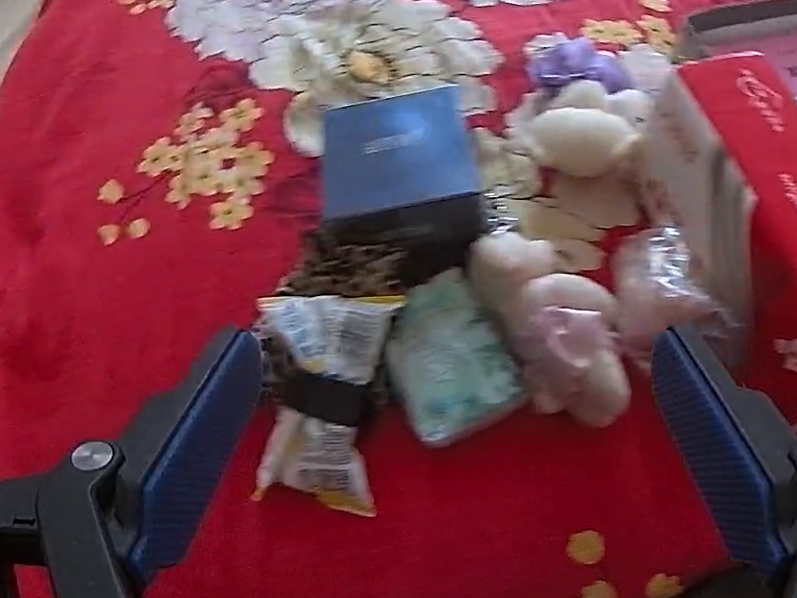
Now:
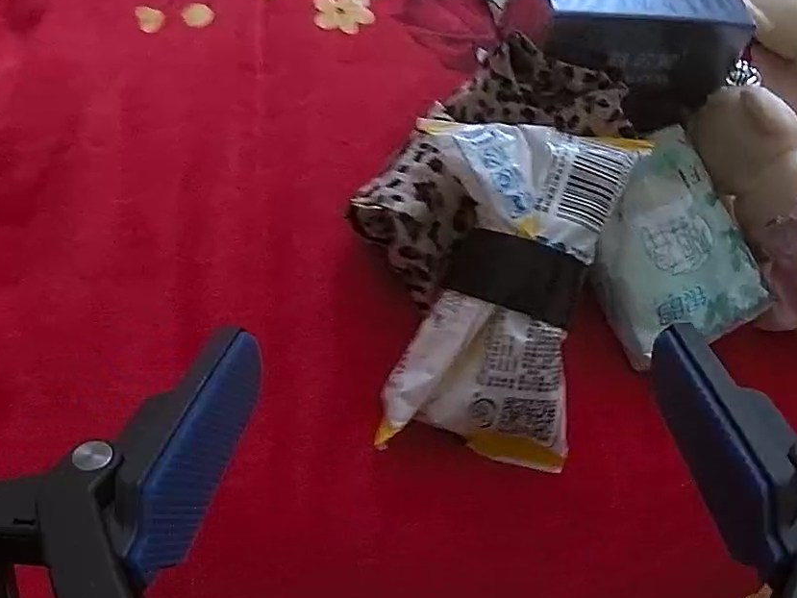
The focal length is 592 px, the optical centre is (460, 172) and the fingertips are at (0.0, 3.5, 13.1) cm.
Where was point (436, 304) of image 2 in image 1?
[279, 413]
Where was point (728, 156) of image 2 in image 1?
[486, 289]
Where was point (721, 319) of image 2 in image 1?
[477, 412]
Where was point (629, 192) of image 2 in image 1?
[408, 327]
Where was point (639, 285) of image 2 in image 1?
[416, 391]
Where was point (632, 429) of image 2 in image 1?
[423, 488]
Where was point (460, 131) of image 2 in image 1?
[279, 305]
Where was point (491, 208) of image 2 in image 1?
[294, 354]
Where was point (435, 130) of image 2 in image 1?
[266, 306]
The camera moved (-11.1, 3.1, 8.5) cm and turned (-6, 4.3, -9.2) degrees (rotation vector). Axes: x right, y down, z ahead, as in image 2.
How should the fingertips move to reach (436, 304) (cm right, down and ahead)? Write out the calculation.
Match in image 1: (279, 413)
Lens distortion: too large to triangulate
Depth by eye: about 16.7 cm
Right of the camera = (x - centre x) * depth / focal length = (436 - 460) * 16.7 / 592 = -0.7 cm
Down from the camera = (y - centre y) * depth / focal length = (304 - 172) * 16.7 / 592 = 3.7 cm
From the fingertips = (right, down, depth) - fingertips = (-0.7, 3.7, 16.7) - (0.0, 3.5, 13.1) = (-0.7, 0.2, 3.6) cm
Would the fingertips close on that exact spot? no
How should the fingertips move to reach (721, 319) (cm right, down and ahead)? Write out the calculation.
Match in image 1: (477, 412)
Lens distortion: too large to triangulate
Depth by eye: about 17.3 cm
Right of the camera: about 8.4 cm
Down from the camera: about 4.7 cm
From the fingertips = (right, down, depth) - fingertips = (8.4, 4.7, 17.3) - (0.0, 3.5, 13.1) = (8.4, 1.2, 4.2) cm
Would the fingertips close on that exact spot? no
